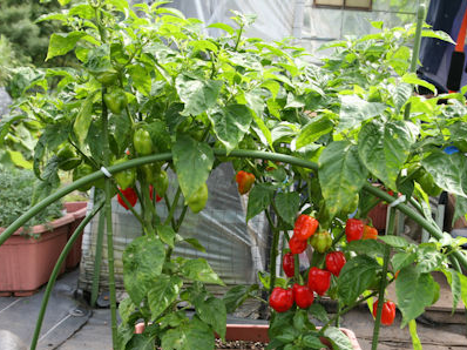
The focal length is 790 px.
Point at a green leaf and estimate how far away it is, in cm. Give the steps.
Location: (340, 175)
Opposite edges: (337, 213), (343, 141)
Span in the image = √((343 - 337)² + (213 - 141)²) = 72 px
Actual span ≈ 13.9 cm
Depth = focal length · actual span / span in the image = 790 · 13.9 / 72 = 152.5 cm
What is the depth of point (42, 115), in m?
1.70
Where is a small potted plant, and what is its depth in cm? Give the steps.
Location: (27, 241)
Opposite edges: (14, 170), (27, 295)
Span in the image = √((27 - 14)² + (295 - 170)²) = 126 px
Actual span ≈ 51.1 cm
Depth = focal length · actual span / span in the image = 790 · 51.1 / 126 = 320.4 cm
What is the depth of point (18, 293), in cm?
325.4
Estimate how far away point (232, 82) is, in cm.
160.0
